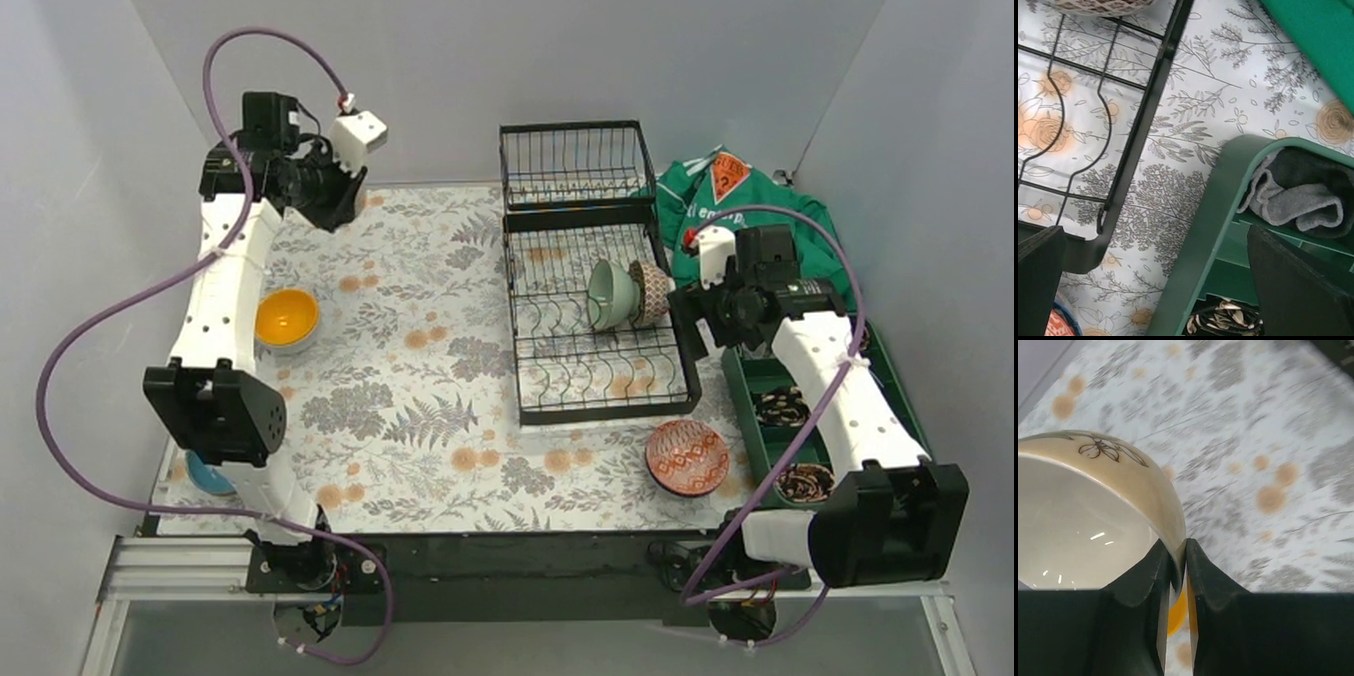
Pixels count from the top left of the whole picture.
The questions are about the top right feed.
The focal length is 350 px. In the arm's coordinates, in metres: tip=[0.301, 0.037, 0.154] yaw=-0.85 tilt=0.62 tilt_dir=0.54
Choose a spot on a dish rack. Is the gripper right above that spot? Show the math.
Dish rack: at (1137, 132)
Going straight down, the gripper lands at: (1136, 167)
Error right in the image ≈ 0.001 m
Error up in the image ≈ 0.030 m
Image right, in the arm's axes = (cos(yaw), sin(yaw)) = (cos(-0.85), sin(-0.85)) = (0.660, -0.751)
Image up, in the arm's axes = (-sin(yaw), cos(yaw)) = (0.751, 0.660)
Move = error right × image right + error up × image up = 0.001 × (0.660, -0.751) + 0.030 × (0.751, 0.660) = (0.023, 0.019) m
New position = tip + move = (0.301, 0.037) + (0.023, 0.019) = (0.324, 0.056) m
Distance to move = √(0.023² + 0.019²) = 0.030 m
Lined up (within 0.02 m)? 0.030 ≥ 0.02, so no
